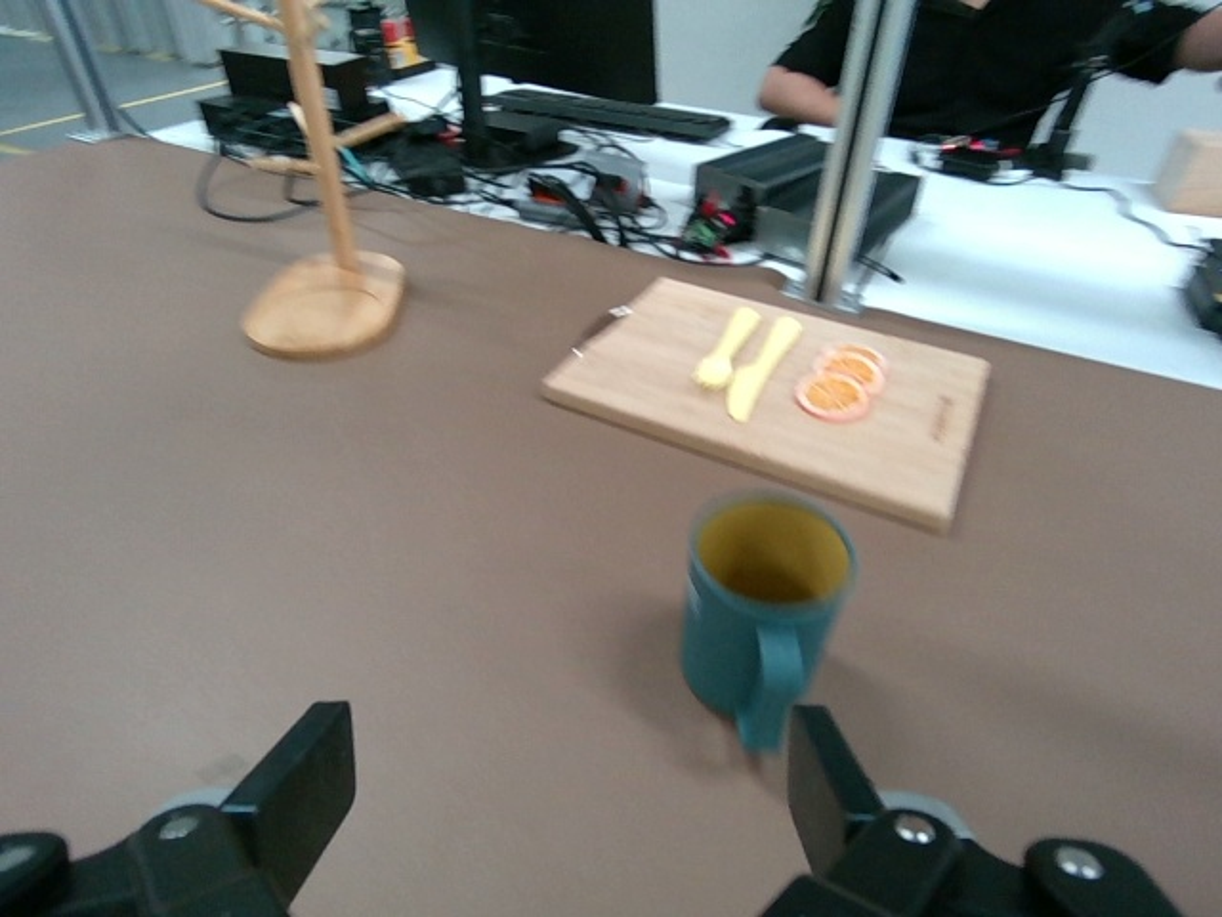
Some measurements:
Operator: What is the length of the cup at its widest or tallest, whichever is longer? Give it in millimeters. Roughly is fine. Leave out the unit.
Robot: 125
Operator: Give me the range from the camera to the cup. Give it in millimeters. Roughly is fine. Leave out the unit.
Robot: 398
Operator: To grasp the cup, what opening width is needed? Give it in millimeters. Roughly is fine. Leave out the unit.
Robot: 71
